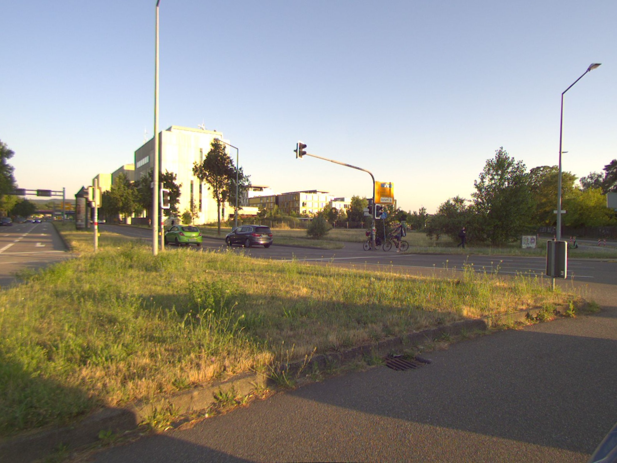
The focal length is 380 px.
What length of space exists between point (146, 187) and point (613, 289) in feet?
233

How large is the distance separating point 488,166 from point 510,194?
2796 mm

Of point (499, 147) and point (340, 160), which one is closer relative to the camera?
point (340, 160)

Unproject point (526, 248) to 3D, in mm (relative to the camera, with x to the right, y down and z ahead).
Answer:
(14843, 1100, 25408)

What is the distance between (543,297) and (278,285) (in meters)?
5.15

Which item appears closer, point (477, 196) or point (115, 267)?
point (115, 267)

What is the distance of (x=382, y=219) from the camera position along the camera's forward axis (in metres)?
33.7

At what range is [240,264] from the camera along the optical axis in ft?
38.2

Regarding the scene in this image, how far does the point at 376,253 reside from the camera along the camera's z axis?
22.3 meters

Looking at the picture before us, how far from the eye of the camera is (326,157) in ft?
76.6

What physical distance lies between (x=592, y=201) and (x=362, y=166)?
58.4m

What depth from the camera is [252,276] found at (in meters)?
9.15

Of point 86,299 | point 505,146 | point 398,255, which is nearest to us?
point 86,299

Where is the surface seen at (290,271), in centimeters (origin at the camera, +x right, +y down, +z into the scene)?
(-44, 93, 934)

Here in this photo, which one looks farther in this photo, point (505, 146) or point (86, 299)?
point (505, 146)

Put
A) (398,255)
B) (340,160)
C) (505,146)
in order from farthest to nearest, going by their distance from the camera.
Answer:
1. (505,146)
2. (340,160)
3. (398,255)

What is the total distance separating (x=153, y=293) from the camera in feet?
22.9

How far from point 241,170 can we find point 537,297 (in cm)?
4283

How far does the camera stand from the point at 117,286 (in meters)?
7.63

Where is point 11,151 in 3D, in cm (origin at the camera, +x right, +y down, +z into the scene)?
(-3777, -988, 5055)

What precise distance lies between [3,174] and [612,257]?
204ft

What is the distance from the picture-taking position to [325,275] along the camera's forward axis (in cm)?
968

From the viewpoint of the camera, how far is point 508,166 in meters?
30.1
